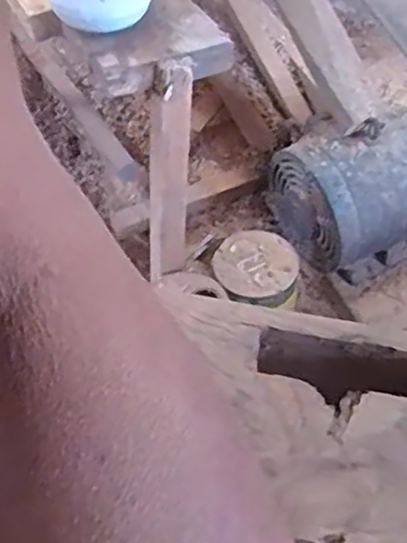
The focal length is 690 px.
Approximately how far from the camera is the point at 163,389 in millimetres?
190

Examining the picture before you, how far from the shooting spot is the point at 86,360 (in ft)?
0.599

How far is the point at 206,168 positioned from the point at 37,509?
1450 millimetres

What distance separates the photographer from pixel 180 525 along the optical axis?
0.189m

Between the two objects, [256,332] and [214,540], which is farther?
[256,332]

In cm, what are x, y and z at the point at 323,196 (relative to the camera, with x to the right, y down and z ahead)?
(20.9, -13.1, 119.7)

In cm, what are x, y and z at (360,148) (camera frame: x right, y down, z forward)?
(28.4, -22.2, 122.4)

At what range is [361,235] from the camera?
1249mm

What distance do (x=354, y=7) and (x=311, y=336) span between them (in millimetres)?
1562

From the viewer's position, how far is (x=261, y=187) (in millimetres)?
1497

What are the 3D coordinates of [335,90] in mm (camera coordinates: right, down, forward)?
(241, -331, 1233)

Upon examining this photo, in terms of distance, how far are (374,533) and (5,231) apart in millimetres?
174

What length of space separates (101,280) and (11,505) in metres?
0.066

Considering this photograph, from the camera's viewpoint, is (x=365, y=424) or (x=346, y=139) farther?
(x=346, y=139)

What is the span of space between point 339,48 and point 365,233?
0.341m

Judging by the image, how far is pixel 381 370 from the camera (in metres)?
0.318

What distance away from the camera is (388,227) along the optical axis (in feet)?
4.238

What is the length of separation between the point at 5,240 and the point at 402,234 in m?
1.235

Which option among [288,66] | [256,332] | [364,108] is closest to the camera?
[256,332]

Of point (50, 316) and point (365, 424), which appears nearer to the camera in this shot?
point (50, 316)

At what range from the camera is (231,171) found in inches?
61.53

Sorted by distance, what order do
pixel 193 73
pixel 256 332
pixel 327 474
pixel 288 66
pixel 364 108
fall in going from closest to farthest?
pixel 327 474 < pixel 256 332 < pixel 193 73 < pixel 364 108 < pixel 288 66

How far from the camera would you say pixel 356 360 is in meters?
0.320
